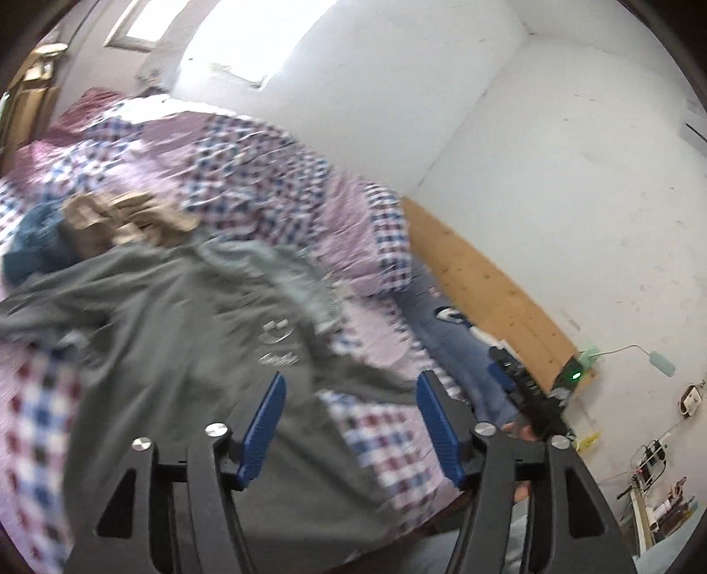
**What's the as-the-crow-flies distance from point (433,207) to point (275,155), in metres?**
1.030 metres

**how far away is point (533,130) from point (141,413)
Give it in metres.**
1.912 metres

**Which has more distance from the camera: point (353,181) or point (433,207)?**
point (433,207)

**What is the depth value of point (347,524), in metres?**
0.306 metres

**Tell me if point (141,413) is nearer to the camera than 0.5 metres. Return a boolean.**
true

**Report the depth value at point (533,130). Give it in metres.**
1.040 metres

